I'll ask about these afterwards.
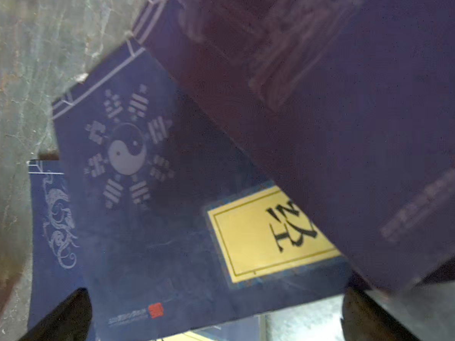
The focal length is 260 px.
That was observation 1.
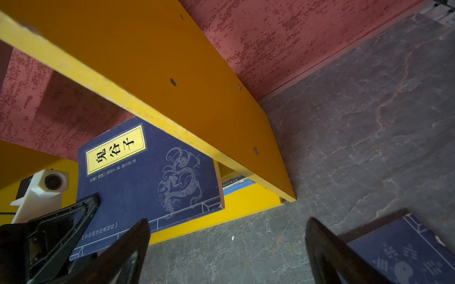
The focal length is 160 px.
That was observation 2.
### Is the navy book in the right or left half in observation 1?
Right

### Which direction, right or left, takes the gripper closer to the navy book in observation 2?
Left

